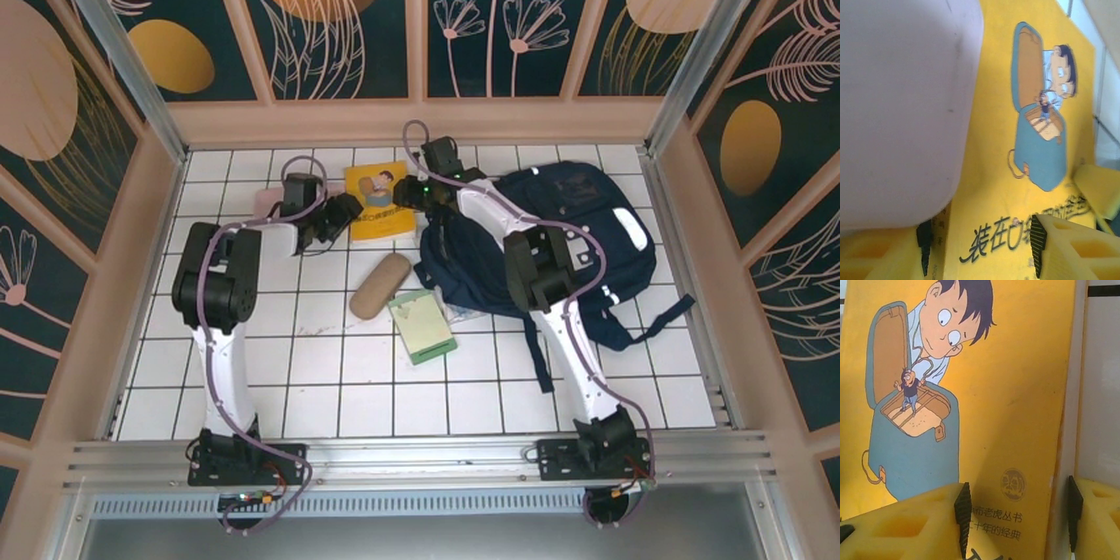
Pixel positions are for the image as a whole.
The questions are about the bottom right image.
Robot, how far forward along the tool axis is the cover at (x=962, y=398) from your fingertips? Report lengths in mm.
24 mm

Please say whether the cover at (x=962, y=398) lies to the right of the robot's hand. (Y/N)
N

